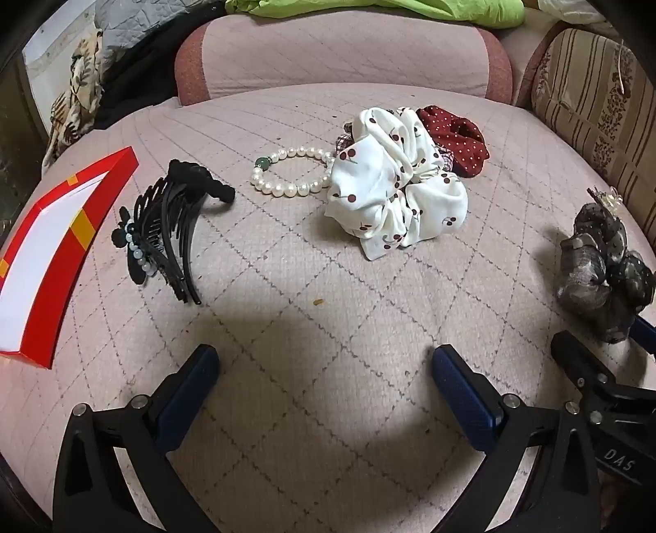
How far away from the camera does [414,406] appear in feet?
0.30

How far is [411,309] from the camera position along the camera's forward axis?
11.8 centimetres

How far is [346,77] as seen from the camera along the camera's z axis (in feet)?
1.27

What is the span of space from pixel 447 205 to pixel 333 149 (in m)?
0.13

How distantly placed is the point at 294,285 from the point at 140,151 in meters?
0.34

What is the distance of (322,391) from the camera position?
3.85 inches

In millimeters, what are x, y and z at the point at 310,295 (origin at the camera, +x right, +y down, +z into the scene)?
(-8, 11, 125)

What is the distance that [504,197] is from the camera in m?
0.17

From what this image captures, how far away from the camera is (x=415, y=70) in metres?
0.36

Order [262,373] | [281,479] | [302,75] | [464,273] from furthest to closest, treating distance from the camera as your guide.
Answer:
[302,75]
[464,273]
[262,373]
[281,479]

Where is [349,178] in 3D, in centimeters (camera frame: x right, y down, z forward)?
(1.0, -4.0, 10.0)

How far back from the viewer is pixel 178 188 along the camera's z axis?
5.00 inches

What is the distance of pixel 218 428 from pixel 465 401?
0.10 metres

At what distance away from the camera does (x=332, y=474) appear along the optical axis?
0.251 ft

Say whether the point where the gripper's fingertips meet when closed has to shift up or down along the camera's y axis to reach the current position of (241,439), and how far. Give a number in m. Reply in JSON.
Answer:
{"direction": "down", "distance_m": 0.034}

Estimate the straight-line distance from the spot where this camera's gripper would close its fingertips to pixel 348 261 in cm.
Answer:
4.3

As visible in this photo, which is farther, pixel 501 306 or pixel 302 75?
pixel 302 75

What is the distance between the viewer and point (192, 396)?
77mm

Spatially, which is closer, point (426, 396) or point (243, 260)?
point (426, 396)

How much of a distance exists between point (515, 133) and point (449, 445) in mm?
403

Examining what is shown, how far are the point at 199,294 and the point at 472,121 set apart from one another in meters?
0.37

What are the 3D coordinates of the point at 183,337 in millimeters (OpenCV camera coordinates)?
(-73, 33, 111)

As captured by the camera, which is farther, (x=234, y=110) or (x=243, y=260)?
(x=234, y=110)

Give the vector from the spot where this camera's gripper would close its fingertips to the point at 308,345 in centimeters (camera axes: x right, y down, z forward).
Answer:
(-0.8, -0.3, -2.0)

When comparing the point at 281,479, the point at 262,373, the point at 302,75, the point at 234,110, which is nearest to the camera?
the point at 281,479

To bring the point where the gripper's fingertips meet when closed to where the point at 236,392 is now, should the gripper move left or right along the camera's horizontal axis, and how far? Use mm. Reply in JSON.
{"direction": "left", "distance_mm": 40}

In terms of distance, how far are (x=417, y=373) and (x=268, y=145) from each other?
22.4cm
